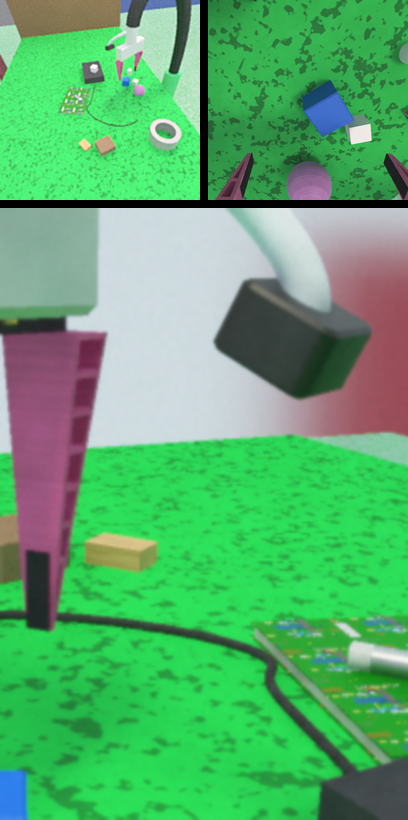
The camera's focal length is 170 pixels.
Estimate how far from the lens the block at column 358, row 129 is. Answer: 0.198 m
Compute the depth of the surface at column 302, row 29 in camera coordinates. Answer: 0.172 m
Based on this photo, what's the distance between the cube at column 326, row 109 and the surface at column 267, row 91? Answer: 0.072 m
